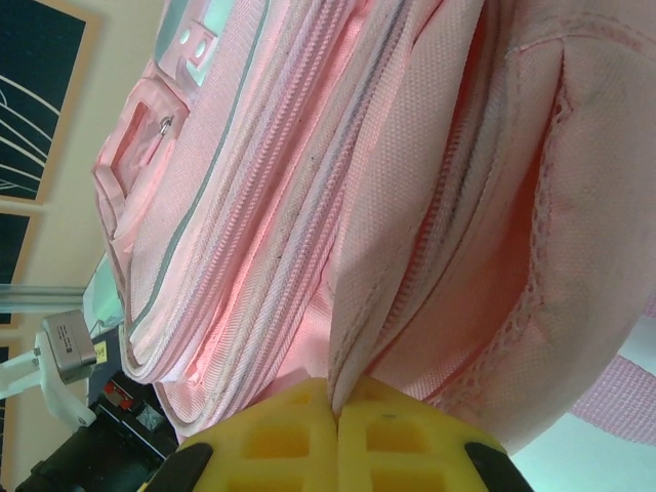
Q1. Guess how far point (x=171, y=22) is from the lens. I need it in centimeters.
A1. 31.5 centimeters

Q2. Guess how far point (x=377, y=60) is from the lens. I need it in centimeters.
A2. 8.8 centimeters

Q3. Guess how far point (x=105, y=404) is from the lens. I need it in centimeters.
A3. 25.1 centimeters

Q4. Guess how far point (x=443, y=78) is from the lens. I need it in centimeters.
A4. 7.7 centimeters

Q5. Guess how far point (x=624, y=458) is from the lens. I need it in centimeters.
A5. 14.8 centimeters

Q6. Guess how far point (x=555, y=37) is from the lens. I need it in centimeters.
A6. 8.2 centimeters

